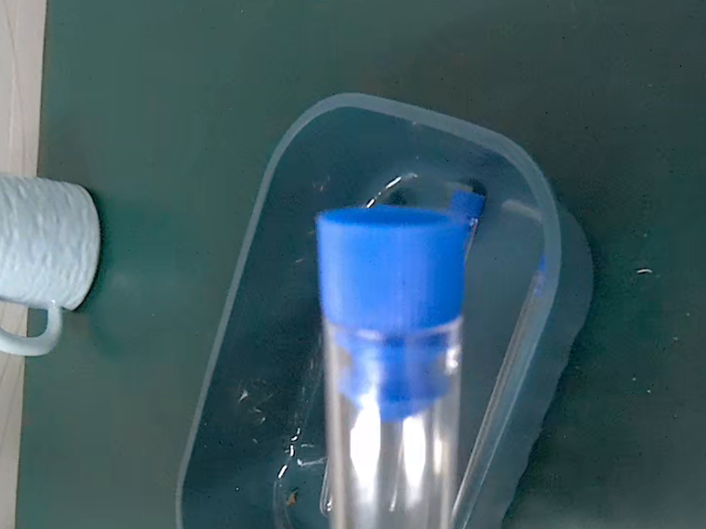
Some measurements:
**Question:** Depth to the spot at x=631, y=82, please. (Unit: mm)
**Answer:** 287 millimeters

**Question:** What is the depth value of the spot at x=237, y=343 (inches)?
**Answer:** 13.5 inches

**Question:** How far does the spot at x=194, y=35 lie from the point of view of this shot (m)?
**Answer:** 0.508 meters

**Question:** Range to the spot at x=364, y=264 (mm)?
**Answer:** 75 millimeters

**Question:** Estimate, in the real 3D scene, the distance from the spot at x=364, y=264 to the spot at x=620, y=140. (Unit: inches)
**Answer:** 9.6 inches

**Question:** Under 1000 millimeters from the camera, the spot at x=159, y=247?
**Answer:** Yes

